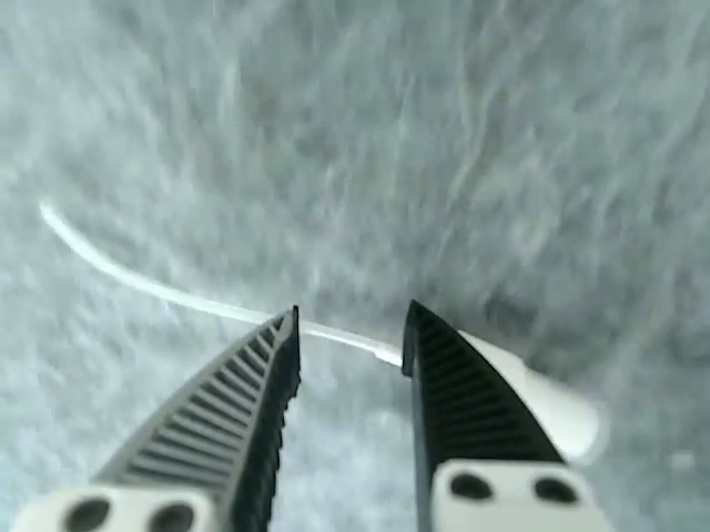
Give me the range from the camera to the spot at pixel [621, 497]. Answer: 15.9 cm
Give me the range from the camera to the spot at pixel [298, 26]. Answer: 10.1 cm
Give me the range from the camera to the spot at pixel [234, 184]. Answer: 11.5 cm
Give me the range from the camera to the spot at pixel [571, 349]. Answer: 13.4 cm
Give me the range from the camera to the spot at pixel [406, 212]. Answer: 11.7 cm
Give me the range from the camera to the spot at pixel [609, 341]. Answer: 13.3 cm
